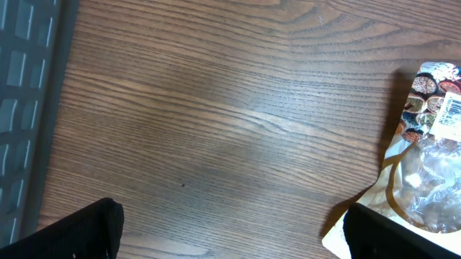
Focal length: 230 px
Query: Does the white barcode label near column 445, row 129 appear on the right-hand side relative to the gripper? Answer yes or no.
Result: yes
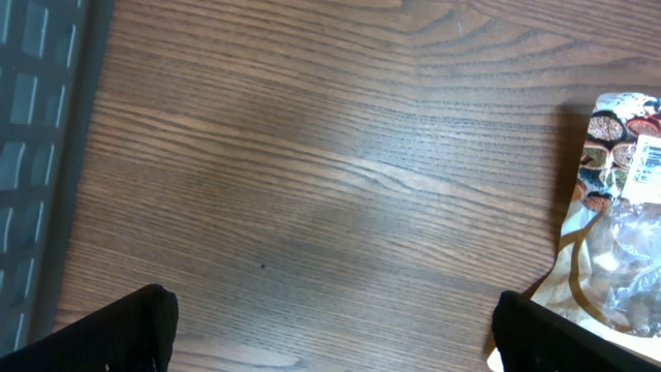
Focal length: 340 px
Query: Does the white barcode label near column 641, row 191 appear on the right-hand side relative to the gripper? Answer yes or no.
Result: yes
